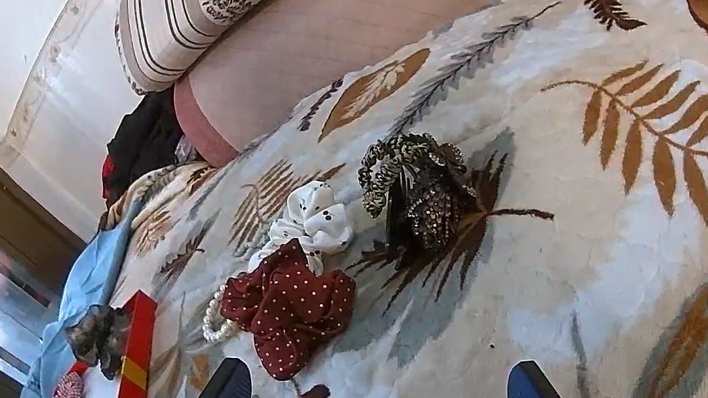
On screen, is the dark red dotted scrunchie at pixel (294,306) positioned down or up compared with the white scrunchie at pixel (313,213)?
down
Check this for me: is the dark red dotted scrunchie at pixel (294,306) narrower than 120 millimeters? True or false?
true
